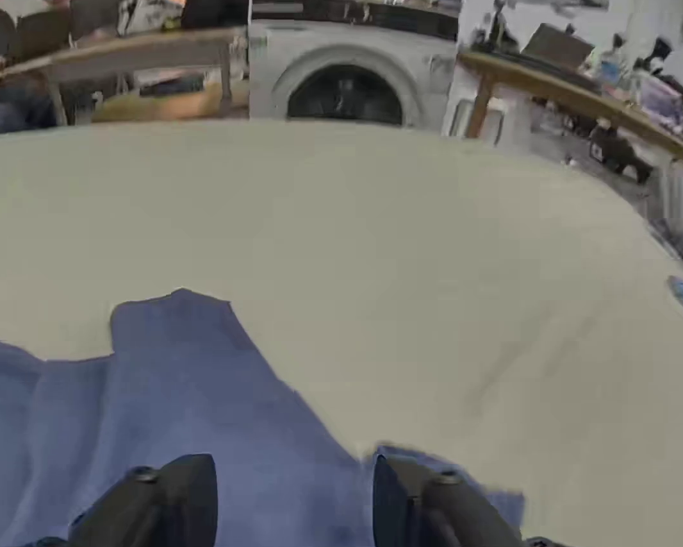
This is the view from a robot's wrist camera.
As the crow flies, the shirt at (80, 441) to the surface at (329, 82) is 41.5 inches.
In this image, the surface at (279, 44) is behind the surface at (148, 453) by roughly 28.0 inches.
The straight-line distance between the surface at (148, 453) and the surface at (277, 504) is 3.1 inches.
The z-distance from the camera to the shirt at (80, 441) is 6.2 inches.
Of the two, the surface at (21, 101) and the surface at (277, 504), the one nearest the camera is the surface at (277, 504).
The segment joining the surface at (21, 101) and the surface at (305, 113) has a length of 46.4 inches.
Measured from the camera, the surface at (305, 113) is 40.8 inches away.
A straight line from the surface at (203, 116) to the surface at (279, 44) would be 16.1 inches long.
